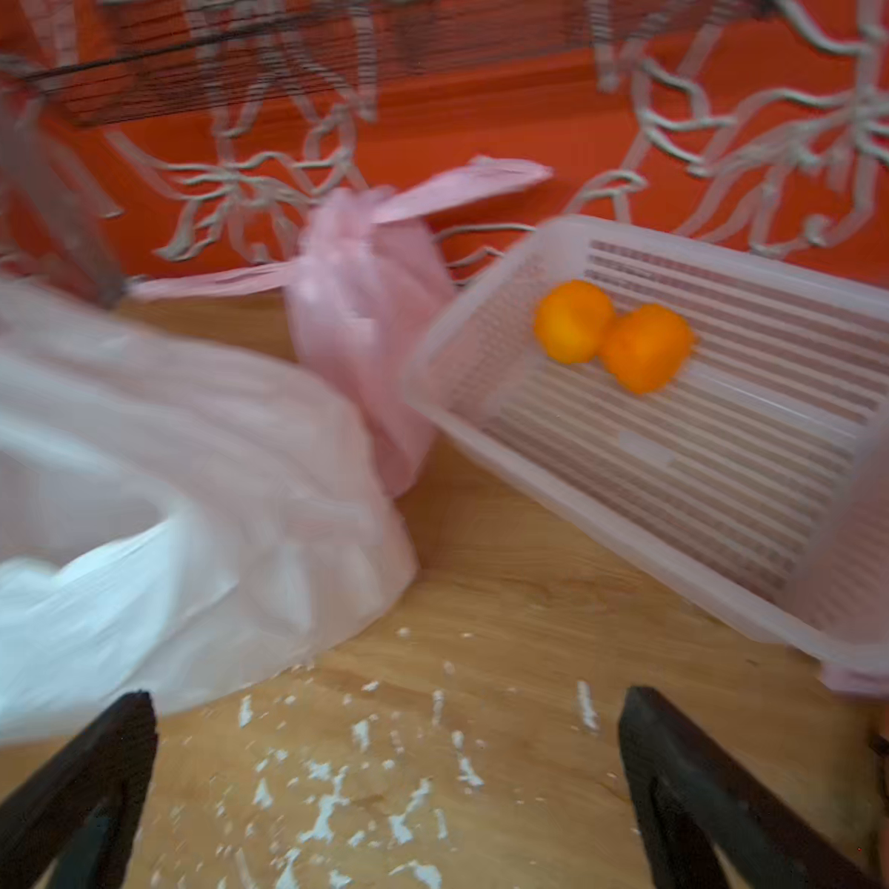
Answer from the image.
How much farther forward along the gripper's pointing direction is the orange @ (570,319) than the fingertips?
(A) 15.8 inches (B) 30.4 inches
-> (A) 15.8 inches
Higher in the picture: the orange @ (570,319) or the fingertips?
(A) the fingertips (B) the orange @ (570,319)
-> (B) the orange @ (570,319)
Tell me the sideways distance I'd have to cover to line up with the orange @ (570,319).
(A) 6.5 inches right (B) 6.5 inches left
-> (A) 6.5 inches right
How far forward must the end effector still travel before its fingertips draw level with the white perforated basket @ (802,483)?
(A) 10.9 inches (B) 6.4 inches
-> (A) 10.9 inches
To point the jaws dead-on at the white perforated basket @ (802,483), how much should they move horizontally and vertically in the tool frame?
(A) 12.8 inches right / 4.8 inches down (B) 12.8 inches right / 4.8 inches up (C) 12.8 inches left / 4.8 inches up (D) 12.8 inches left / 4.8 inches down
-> (A) 12.8 inches right / 4.8 inches down
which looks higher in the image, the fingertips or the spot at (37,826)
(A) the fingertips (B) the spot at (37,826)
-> (A) the fingertips
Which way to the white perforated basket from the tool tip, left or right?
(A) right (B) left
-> (A) right
